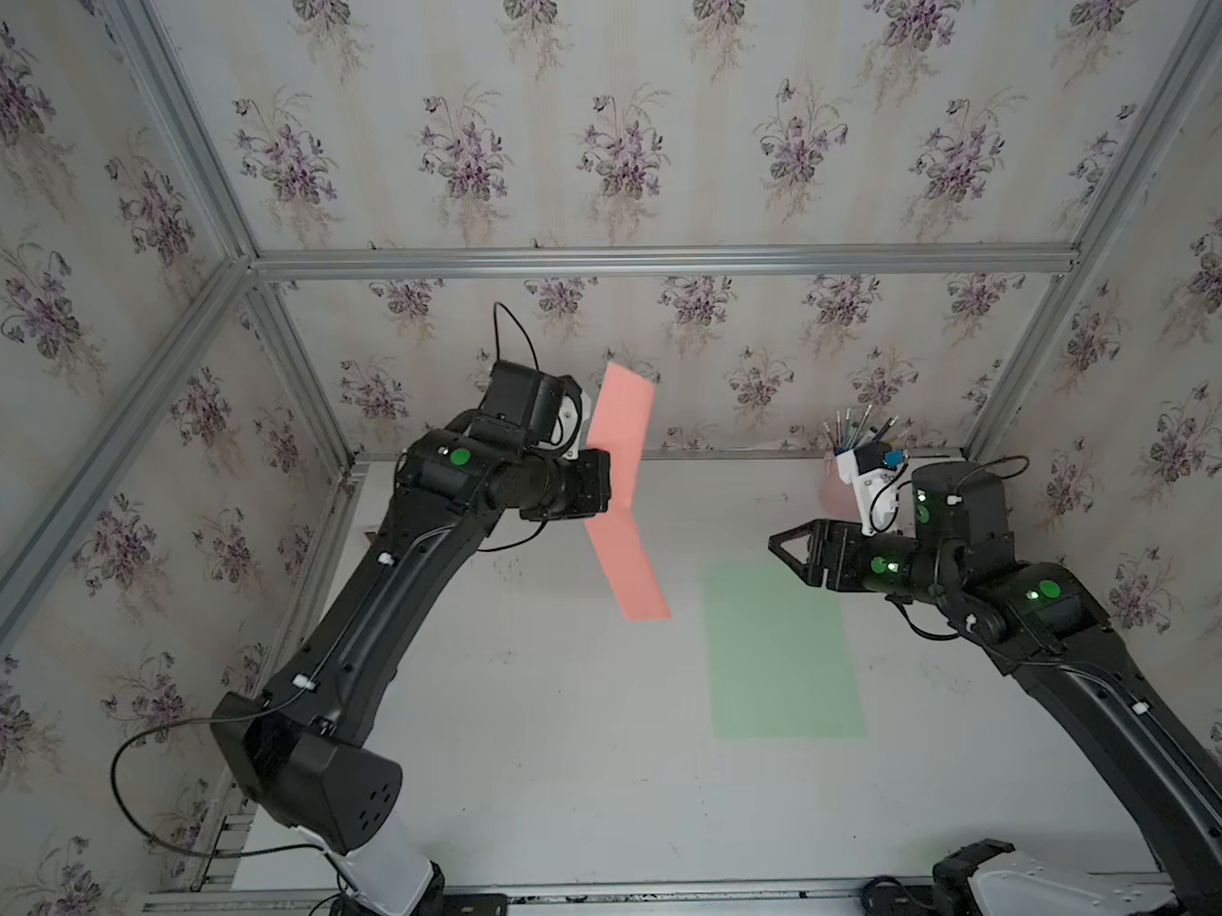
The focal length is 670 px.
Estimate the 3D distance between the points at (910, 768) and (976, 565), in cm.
46.0
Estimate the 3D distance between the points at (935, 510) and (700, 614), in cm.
50.3
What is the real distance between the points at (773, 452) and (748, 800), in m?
0.65
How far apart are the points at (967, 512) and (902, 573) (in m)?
0.09
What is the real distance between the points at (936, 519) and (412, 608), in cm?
41.7
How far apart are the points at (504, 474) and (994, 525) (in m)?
0.39
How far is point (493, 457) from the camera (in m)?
0.51
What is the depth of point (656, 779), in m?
0.86
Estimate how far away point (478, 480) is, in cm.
49.7
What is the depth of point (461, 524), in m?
0.49
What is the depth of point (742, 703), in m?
0.92
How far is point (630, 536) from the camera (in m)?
0.79
